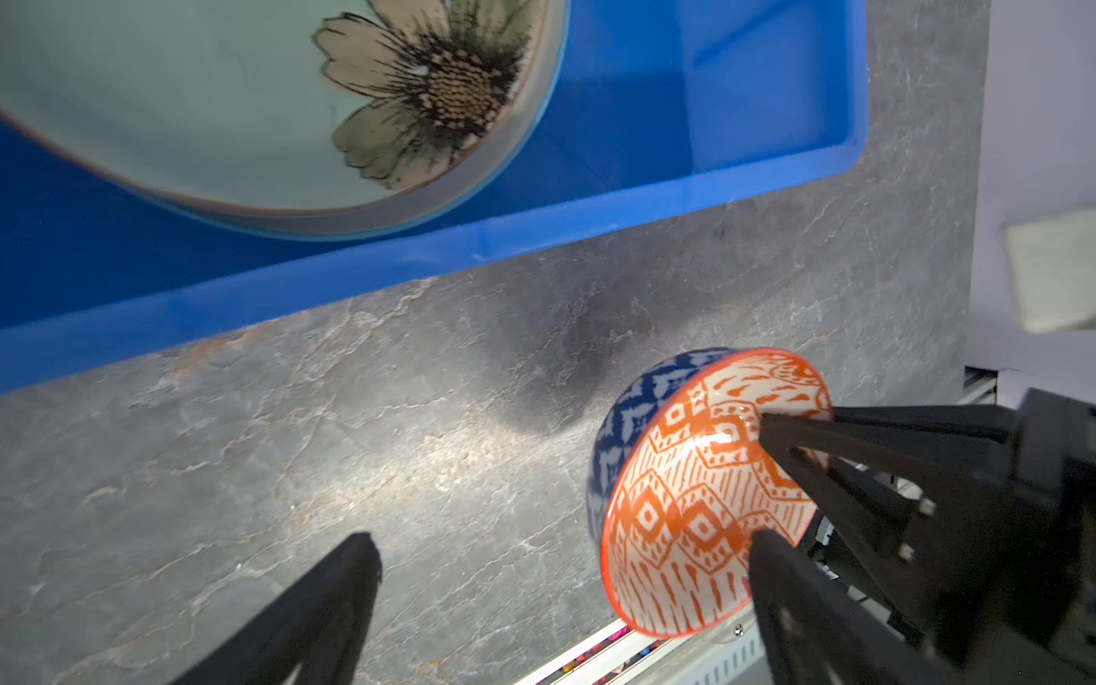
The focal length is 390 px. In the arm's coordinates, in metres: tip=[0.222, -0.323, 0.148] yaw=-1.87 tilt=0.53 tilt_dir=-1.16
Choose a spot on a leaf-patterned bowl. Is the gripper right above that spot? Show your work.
Leaf-patterned bowl: pixel (686, 486)
Going straight down, the gripper lands at: (453, 403)
Gap right in the image: about 0.106 m
Gap up in the image: about -0.036 m
Image right, in the arm's axes = (cos(yaw), sin(yaw)) = (cos(-1.87), sin(-1.87)) = (-0.295, -0.956)
Image up, in the arm's axes = (-sin(yaw), cos(yaw)) = (0.956, -0.295)
Move = gap right * image right + gap up * image up = 0.106 * (-0.295, -0.956) + (-0.036) * (0.956, -0.295) = (-0.066, -0.091) m
Goal = tip + move = (0.222, -0.323) + (-0.066, -0.091) = (0.156, -0.414) m
Distance to move = sqrt((-0.066)^2 + (-0.091)^2) = 0.112 m
Lined up (within 0.02 m)? 0.112 >= 0.02, so no
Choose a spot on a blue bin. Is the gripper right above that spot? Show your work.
Blue bin: pixel (709, 103)
Going straight down, the gripper lands at: (453, 403)
Gap right in the image: about 0.148 m
Gap up in the image: about 0.161 m
Image right, in the arm's axes = (cos(yaw), sin(yaw)) = (cos(-1.87), sin(-1.87)) = (-0.295, -0.956)
Image up, in the arm's axes = (-sin(yaw), cos(yaw)) = (0.956, -0.295)
Move = gap right * image right + gap up * image up = 0.148 * (-0.295, -0.956) + 0.161 * (0.956, -0.295) = (0.110, -0.189) m
Goal = tip + move = (0.222, -0.323) + (0.110, -0.189) = (0.332, -0.512) m
Distance to move = sqrt(0.110^2 + (-0.189)^2) = 0.219 m
Lined up (within 0.02 m)? 0.219 >= 0.02, so no
